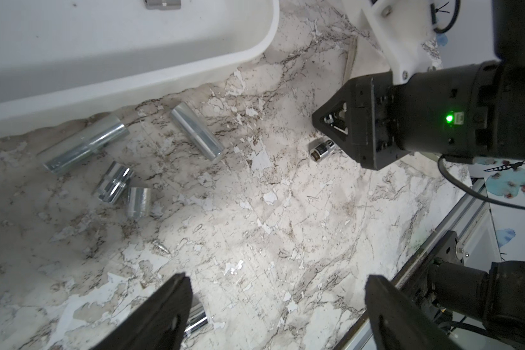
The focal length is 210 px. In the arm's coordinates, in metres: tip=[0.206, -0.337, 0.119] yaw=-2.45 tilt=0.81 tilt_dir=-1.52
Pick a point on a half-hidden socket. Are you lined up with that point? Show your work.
Half-hidden socket: pixel (197, 322)
Where the gripper would land if lowered straight down: (212, 242)
Gap right in the picture ≈ -0.012 m
Gap up in the picture ≈ -0.051 m
Picture right, in the arm's axes = (cos(yaw), sin(yaw)) = (cos(-2.45), sin(-2.45)) = (-0.770, -0.638)
Picture up, in the arm's axes = (-sin(yaw), cos(yaw)) = (0.638, -0.770)
Move = gap right × picture right + gap up × picture up = -0.012 × (-0.770, -0.638) + (-0.051) × (0.638, -0.770) = (-0.023, 0.047) m
New position = tip + move = (0.206, -0.337) + (-0.023, 0.047) = (0.183, -0.290) m
Length of the move = √((-0.023)² + 0.047²) = 0.052 m
Lined up (within 0.02 m)? 0.052 ≥ 0.02, so no
